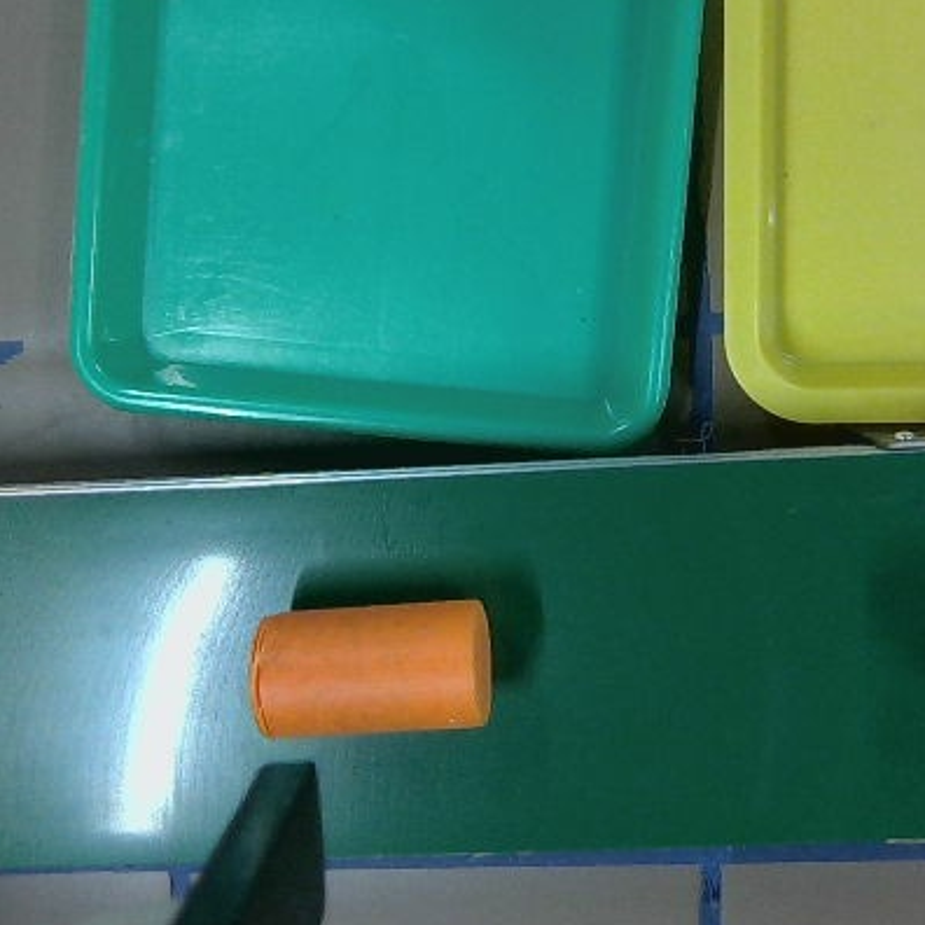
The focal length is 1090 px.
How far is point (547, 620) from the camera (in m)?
0.413
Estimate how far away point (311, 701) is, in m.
0.389
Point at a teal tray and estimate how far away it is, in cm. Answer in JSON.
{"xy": [395, 57], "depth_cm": 46.5}
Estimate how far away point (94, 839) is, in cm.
42.7
